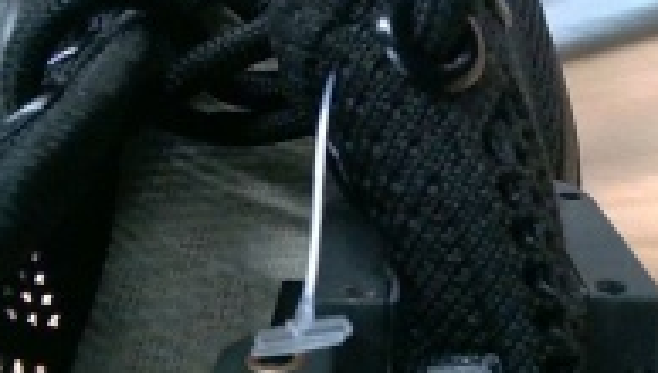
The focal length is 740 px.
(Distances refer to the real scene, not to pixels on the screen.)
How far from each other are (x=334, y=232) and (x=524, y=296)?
2.4 centimetres

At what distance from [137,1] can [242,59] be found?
0.015 meters

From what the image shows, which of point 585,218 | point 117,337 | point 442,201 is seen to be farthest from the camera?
point 117,337

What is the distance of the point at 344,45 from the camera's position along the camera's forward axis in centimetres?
7.8

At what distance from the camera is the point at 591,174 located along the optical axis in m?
0.219

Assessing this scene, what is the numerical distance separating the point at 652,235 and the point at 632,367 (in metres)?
0.127

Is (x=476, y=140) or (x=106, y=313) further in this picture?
(x=106, y=313)

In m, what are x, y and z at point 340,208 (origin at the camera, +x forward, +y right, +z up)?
(0.088, 0.002, -0.003)

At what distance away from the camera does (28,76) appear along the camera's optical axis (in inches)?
3.69

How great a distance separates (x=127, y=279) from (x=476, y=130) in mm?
71

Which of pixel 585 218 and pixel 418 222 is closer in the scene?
pixel 418 222

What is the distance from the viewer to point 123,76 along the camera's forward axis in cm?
9.2

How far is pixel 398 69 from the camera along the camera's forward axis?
7.6cm

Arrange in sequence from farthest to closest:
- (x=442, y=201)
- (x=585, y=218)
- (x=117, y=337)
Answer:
(x=117, y=337), (x=585, y=218), (x=442, y=201)

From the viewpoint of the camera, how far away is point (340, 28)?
0.258 ft

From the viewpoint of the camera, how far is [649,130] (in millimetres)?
212

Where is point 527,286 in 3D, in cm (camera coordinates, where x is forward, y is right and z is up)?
(7.2, 2.0, -1.0)

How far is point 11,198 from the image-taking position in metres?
0.080

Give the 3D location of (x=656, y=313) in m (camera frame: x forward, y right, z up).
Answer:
(0.075, 0.035, -0.013)

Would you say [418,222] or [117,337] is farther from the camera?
[117,337]

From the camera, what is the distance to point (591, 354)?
0.077 m
